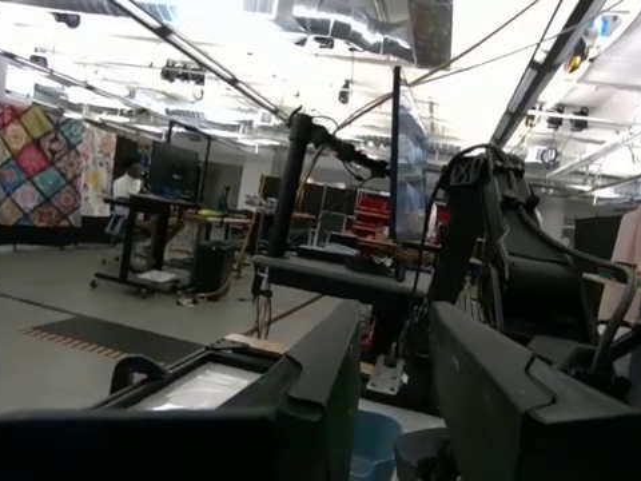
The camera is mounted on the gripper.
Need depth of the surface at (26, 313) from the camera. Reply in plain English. Looking through the camera, the surface at (26, 313) is about 3.39 metres away.
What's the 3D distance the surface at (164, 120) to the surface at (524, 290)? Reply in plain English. The estimated distance from the surface at (524, 290) to the surface at (164, 120) is 6.11 metres.
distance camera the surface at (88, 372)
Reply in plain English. Judging by eye, the surface at (88, 372) is 2.57 metres from the camera.
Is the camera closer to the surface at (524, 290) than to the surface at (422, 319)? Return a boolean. True
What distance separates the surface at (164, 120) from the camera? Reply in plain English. The camera sees the surface at (164, 120) at a depth of 5.81 metres.
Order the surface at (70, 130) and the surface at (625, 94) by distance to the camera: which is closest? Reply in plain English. Checking the surface at (70, 130) against the surface at (625, 94), the one with less depth is the surface at (625, 94).
